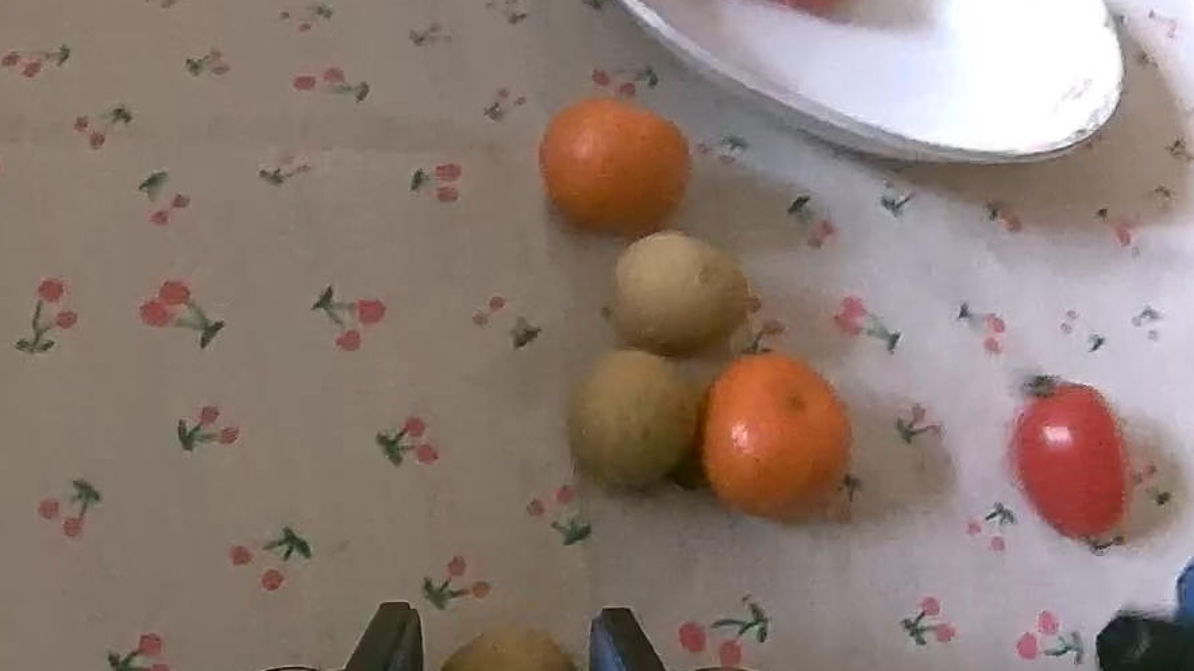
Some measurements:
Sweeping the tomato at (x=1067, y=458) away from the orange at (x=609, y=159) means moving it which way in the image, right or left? right
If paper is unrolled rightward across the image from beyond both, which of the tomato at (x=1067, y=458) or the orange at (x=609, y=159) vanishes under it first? the orange
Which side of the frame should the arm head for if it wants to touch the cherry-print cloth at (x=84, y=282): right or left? left
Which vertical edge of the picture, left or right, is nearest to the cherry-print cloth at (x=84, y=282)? left
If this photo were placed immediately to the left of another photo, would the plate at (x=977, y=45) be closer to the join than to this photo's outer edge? yes
